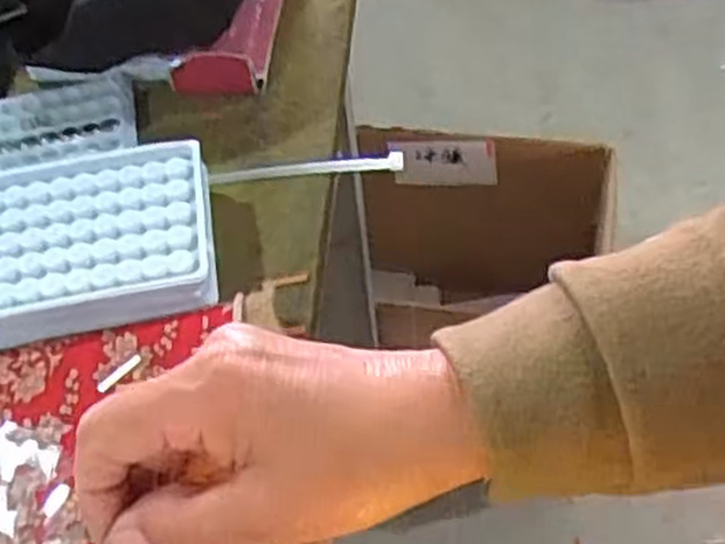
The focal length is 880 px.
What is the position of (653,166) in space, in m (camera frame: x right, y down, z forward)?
(0.480, -0.175, 1.469)

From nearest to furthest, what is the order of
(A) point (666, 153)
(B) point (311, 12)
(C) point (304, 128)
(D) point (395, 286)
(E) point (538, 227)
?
1. (C) point (304, 128)
2. (B) point (311, 12)
3. (E) point (538, 227)
4. (D) point (395, 286)
5. (A) point (666, 153)

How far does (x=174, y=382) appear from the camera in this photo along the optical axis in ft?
0.872

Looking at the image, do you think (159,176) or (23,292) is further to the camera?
(159,176)

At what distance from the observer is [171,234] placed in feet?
1.322

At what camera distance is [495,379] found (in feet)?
0.907

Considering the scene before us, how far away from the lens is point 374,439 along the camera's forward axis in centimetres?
27.5

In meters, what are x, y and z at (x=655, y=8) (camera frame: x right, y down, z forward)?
(0.542, -0.487, 1.645)

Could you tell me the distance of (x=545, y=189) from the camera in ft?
3.549

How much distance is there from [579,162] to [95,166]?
28.00 inches

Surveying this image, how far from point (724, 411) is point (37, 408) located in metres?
0.267

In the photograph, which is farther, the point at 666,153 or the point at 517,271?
the point at 666,153

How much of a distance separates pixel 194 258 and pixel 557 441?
18.6 cm

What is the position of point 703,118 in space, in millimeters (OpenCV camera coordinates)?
(571, -257, 1492)

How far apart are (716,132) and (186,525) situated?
1399mm

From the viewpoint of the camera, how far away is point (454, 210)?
3.716 feet

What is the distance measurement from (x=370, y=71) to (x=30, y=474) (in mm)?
1401

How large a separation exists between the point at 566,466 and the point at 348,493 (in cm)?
7.3

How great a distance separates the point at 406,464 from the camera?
278mm

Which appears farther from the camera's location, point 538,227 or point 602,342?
point 538,227

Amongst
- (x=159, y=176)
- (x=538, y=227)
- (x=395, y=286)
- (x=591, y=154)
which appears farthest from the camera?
(x=395, y=286)

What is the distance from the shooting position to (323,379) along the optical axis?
0.275 meters

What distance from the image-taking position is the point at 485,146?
3.394 ft
